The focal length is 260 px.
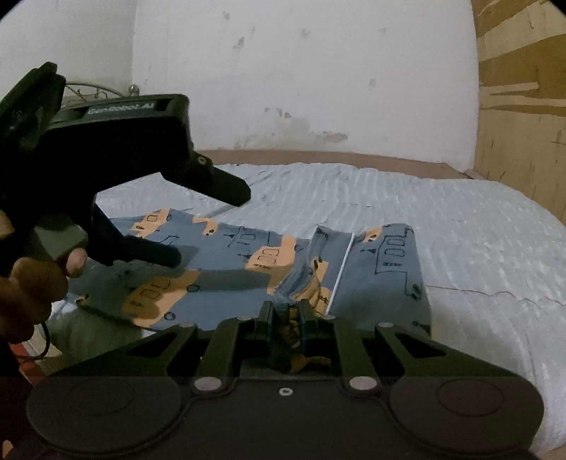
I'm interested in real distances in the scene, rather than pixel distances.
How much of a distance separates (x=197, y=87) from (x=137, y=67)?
2.247 feet

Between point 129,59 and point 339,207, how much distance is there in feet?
7.07

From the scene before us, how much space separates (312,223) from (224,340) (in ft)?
0.89

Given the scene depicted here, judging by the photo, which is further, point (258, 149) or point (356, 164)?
point (258, 149)

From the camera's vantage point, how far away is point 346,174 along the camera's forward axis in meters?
0.54

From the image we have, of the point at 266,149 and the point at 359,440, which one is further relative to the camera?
the point at 266,149

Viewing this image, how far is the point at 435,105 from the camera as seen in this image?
1.10m

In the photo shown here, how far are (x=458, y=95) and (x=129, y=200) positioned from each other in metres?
1.54

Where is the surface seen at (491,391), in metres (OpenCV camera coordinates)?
(0.049, 0.035, 0.041)

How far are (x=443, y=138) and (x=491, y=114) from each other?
332mm

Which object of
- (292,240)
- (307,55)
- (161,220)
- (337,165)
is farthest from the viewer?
(307,55)

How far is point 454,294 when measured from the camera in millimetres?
181

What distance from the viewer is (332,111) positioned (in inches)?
51.27

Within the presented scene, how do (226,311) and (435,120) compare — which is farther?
(435,120)

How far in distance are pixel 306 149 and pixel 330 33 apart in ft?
2.33

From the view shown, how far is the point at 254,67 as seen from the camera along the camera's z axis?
129.8cm

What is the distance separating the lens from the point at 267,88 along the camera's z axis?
4.399ft

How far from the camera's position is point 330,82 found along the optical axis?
1.23m

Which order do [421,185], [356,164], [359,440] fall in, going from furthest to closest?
1. [356,164]
2. [421,185]
3. [359,440]

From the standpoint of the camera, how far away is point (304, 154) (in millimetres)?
1247

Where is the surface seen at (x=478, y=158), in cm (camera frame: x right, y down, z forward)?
(101.4, -45.1, 107.0)

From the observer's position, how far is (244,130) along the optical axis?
4.922ft

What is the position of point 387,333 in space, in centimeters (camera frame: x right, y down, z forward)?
(3.4, 3.0, 8.1)
